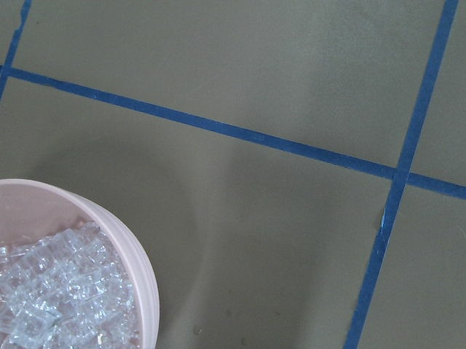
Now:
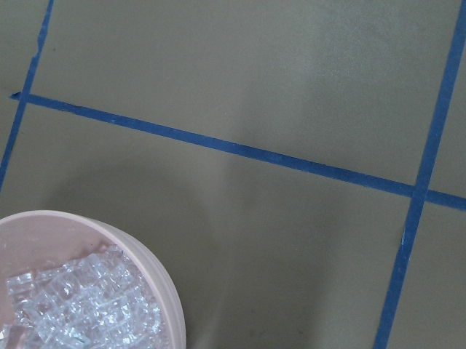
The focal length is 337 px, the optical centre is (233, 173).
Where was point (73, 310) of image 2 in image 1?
[45, 284]
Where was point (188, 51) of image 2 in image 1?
[174, 27]
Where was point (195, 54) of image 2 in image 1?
[180, 31]
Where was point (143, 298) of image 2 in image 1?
[118, 274]
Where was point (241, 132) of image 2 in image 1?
[224, 111]
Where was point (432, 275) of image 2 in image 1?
[410, 258]
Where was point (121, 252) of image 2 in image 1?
[98, 228]
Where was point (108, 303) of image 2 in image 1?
[82, 278]
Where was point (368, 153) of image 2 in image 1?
[350, 134]
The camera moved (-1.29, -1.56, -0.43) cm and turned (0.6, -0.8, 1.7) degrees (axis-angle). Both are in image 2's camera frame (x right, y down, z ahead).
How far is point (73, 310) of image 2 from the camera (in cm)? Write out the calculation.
Same point in image 1: (45, 284)
Lens distortion: small
With the camera's turn undone = (45, 284) rotated by (-0.6, 0.8, -1.7) degrees = (54, 293)
Parallax in x = 54 − 73 = -19 px
Pixels from centre = 54 − 233 = -179 px
Depth = (focal length × move right − pixels from centre × move ahead) / parallax = (337 × (-1.29) − (-179) × (-0.43)) / (-19) = (-434.73 − 76.97) / (-19) = -511.7 / (-19) = 26.9 cm
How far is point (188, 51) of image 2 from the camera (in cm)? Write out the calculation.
Same point in image 1: (174, 27)
Lens distortion: small
With the camera's turn undone = (174, 27) rotated by (-0.6, 0.8, -1.7) degrees = (175, 33)
Parallax in y = 33 − 51 = -18 px
Pixels from centre = 33 − 173 = -140 px
Depth = (focal length × move down − pixels from centre × move ahead) / parallax = (337 × (-1.56) − (-140) × (-0.43)) / (-18) = (-525.72 − 60.2) / (-18) = -585.92 / (-18) = 32.6 cm
